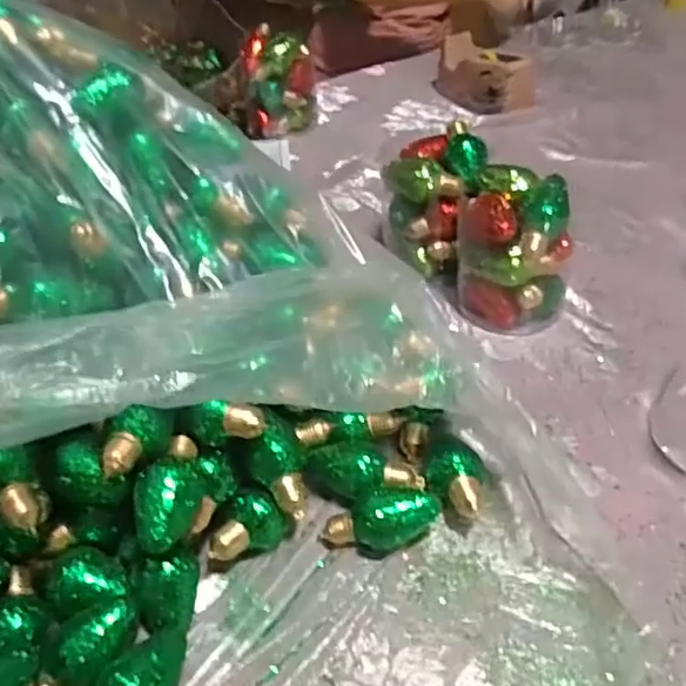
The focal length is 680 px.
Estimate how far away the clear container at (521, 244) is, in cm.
77.1
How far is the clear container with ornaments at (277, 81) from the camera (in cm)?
117.6
